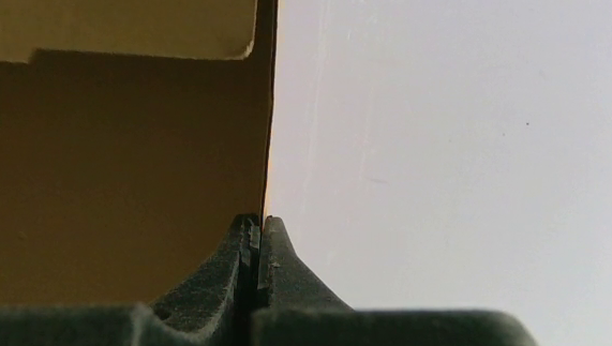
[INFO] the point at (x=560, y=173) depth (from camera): 565 millimeters
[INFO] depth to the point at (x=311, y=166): 587 millimeters
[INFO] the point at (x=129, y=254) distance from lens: 199 millimeters
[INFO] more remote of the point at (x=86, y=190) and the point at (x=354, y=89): The point at (x=354, y=89)
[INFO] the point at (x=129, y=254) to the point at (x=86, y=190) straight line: 34 millimeters
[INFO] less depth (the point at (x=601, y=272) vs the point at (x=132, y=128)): The point at (x=132, y=128)
